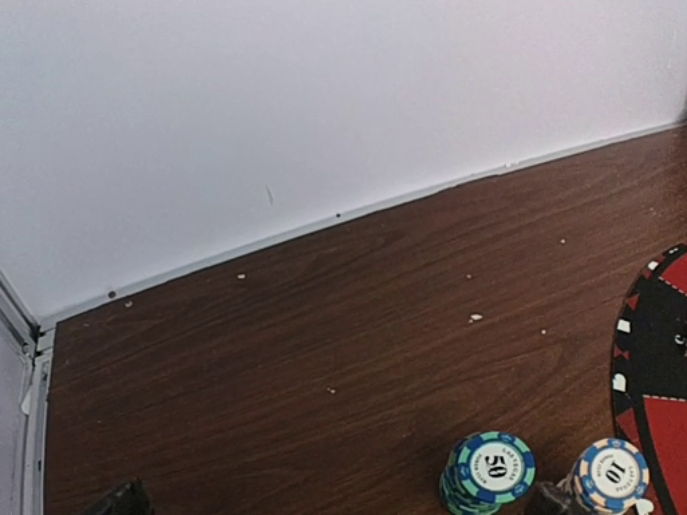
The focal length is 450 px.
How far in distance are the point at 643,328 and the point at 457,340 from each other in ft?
0.519

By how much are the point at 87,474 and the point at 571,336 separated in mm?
376

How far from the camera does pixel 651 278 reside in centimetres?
34.5

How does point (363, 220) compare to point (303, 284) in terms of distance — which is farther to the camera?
point (363, 220)

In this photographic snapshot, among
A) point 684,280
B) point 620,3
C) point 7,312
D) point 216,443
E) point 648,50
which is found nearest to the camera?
point 216,443

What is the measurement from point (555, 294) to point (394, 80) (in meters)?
0.257

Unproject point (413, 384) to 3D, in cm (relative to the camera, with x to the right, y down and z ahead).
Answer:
(4.9, 8.8, 30.3)

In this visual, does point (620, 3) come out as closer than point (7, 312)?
No

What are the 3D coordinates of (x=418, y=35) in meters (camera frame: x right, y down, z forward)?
(0.075, -0.222, 0.412)

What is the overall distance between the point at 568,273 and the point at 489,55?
0.254m

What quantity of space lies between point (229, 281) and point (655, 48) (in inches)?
26.82

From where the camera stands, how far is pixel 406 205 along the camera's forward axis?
0.476m

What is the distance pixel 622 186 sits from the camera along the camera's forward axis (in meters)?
0.468

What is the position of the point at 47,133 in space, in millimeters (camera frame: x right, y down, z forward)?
(-261, -114, 333)

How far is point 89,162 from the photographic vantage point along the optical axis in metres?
0.364

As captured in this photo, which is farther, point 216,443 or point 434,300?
point 434,300

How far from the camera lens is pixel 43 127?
1.078 feet

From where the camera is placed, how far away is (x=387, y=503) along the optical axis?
23.7 cm

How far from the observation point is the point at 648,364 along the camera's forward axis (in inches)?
10.99

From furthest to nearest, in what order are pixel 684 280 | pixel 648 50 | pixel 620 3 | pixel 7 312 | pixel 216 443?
pixel 648 50
pixel 620 3
pixel 7 312
pixel 684 280
pixel 216 443

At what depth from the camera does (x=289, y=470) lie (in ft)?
0.855

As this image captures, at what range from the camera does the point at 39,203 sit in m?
0.364

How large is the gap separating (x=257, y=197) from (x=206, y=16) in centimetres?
18.8
